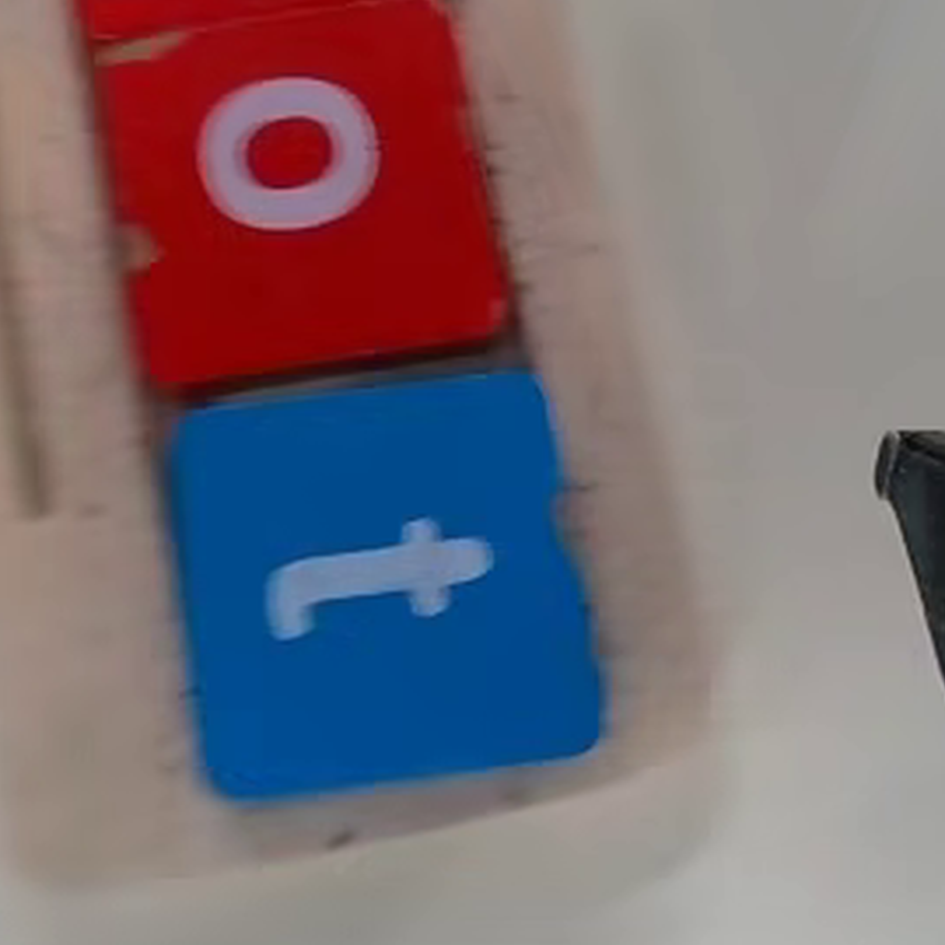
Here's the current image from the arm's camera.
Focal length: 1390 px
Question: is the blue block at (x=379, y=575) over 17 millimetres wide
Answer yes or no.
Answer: yes

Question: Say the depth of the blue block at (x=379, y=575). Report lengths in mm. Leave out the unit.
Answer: 108

